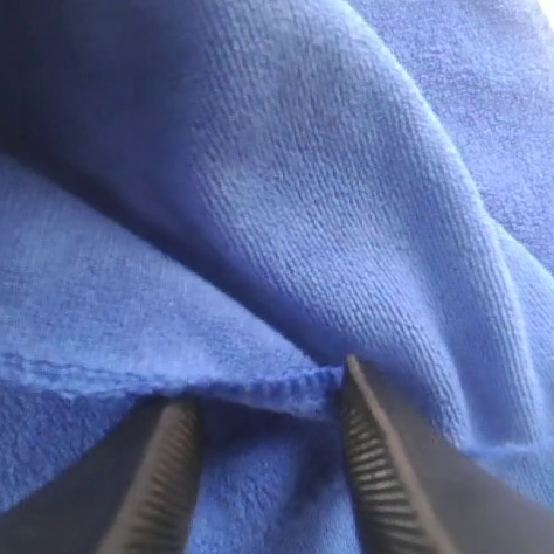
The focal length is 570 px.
wrist-cam fingertip alignment to the deep royal-blue terry cloth towel near (277, 205) (cm) = 0 right, 4 up
